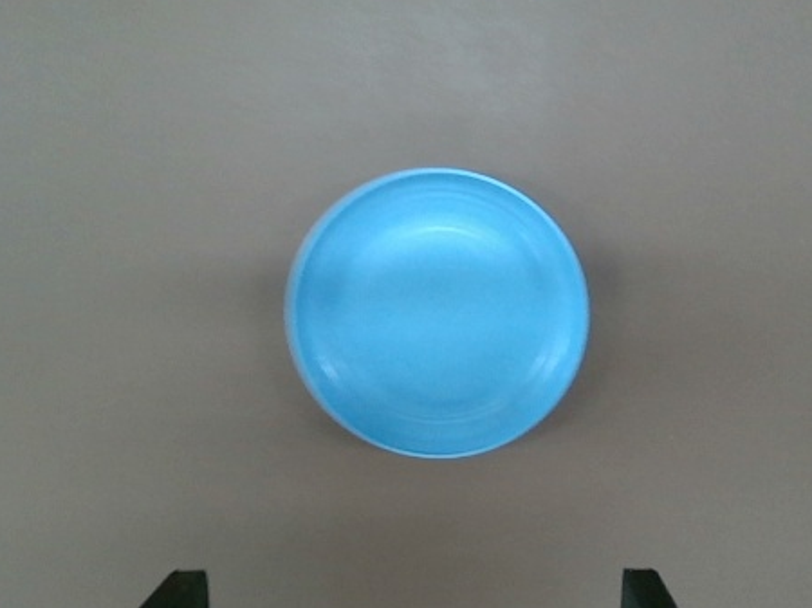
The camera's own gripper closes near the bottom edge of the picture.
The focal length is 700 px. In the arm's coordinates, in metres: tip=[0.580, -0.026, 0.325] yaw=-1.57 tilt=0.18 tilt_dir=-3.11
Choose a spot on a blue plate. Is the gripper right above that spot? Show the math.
Blue plate: at (439, 302)
Where the gripper would land: (443, 285)
Offset right in the image ≈ -0.004 m
Offset up in the image ≈ -0.011 m
Image right, in the arm's axes = (cos(yaw), sin(yaw)) = (cos(-1.57), sin(-1.57)) = (0.001, -1.000)
Image up, in the arm's axes = (-sin(yaw), cos(yaw)) = (1.000, 0.001)
Move = offset right × image right + offset up × image up = -0.004 × (0.001, -1.000) + (-0.011) × (1.000, 0.001) = (-0.011, 0.004) m
Target = tip + move = (0.580, -0.026) + (-0.011, 0.004) = (0.569, -0.022) m
Length of the move = √((-0.011)² + 0.004²) = 0.012 m
Lined up (within 0.02 m)? 0.012 < 0.02, so yes
